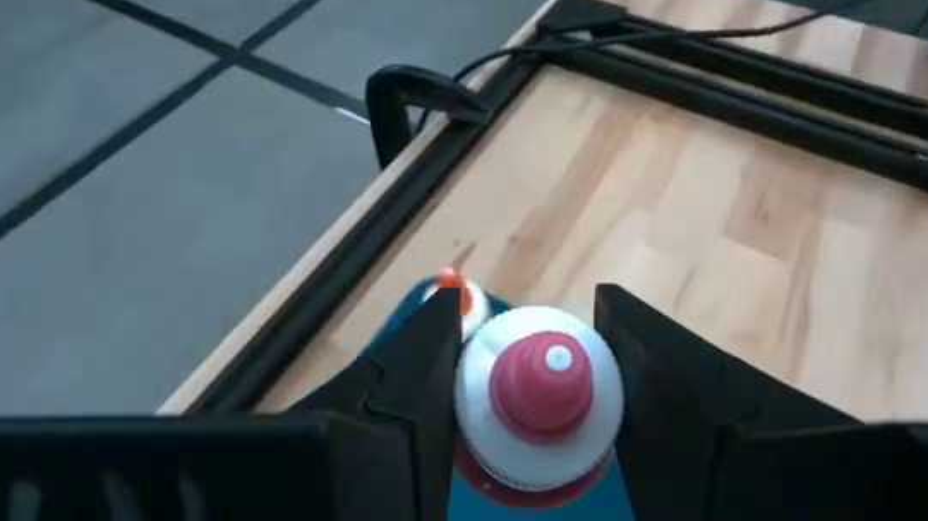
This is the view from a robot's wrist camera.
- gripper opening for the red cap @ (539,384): 1.5 cm
